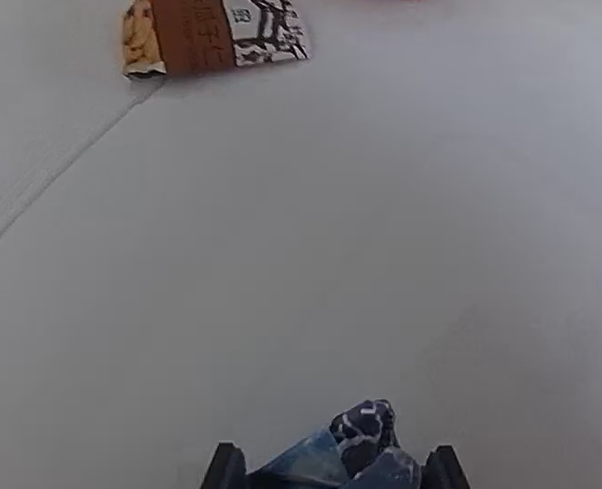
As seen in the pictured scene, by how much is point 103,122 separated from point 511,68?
162 millimetres

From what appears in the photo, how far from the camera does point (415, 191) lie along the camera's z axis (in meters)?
0.183

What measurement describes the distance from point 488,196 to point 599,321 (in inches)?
2.27

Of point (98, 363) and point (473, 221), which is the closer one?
point (98, 363)

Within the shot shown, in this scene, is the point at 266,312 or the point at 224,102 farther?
the point at 224,102

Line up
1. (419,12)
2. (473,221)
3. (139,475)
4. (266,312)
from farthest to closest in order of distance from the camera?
(419,12), (473,221), (266,312), (139,475)

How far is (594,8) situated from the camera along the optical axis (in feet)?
0.829

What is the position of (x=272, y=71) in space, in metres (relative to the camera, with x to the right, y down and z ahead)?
(-0.011, -0.065, 0.201)

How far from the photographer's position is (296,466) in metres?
0.111

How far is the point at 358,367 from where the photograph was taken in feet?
0.506

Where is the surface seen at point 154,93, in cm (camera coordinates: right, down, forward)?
(-5.2, -5.5, 19.2)

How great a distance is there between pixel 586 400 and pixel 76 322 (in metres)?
0.158

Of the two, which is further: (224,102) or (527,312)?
(224,102)

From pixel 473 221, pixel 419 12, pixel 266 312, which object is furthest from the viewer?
pixel 419 12

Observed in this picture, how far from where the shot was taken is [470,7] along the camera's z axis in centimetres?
23.4

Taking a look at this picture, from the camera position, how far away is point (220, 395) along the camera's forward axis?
0.147 meters

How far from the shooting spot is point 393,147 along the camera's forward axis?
0.190m

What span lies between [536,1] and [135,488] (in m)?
0.271

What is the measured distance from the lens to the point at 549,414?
0.502 ft

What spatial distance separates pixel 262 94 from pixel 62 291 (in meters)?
0.096

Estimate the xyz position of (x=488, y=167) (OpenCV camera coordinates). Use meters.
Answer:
(0.066, -0.029, 0.191)

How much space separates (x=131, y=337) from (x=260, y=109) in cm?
9.0

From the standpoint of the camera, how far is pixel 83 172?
175 millimetres
